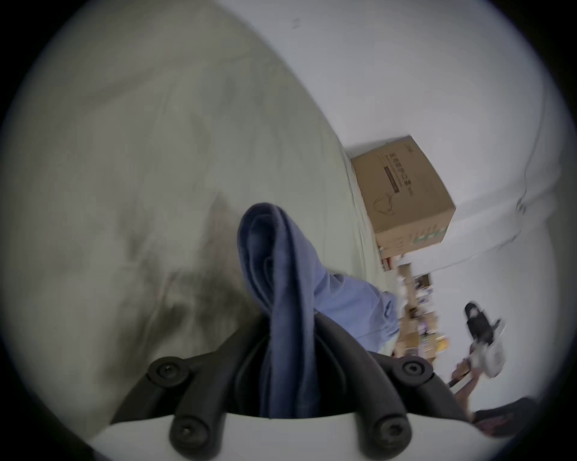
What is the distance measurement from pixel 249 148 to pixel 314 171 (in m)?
0.153

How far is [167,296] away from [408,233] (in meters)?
1.042

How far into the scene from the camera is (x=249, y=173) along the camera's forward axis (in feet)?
0.432

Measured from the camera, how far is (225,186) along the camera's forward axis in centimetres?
10.8

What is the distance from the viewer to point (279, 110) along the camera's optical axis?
0.219 metres

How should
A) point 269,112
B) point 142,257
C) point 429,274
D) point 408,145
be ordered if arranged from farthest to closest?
point 429,274 → point 408,145 → point 269,112 → point 142,257

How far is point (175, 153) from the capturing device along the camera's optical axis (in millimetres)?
77

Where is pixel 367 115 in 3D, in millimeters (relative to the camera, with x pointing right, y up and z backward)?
(465, 680, -786)

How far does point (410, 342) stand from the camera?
128.7 cm

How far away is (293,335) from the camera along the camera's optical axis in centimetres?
6.3

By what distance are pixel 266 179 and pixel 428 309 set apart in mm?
3049

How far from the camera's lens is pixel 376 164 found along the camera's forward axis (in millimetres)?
968

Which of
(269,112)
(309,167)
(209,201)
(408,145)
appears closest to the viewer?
(209,201)

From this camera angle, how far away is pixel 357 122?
0.833 meters

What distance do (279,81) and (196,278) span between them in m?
0.411

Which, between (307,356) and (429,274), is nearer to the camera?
(307,356)

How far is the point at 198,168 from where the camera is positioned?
9.1 centimetres

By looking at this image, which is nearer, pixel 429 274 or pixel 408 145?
pixel 408 145

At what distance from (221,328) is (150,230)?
64 millimetres

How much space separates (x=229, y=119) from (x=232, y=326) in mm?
158

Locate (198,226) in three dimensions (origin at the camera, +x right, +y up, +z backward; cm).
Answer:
(-5.0, 0.2, -8.6)

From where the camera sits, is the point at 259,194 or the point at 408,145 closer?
the point at 259,194

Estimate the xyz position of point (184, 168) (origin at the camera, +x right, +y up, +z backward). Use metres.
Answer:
(-0.060, 0.036, -0.082)
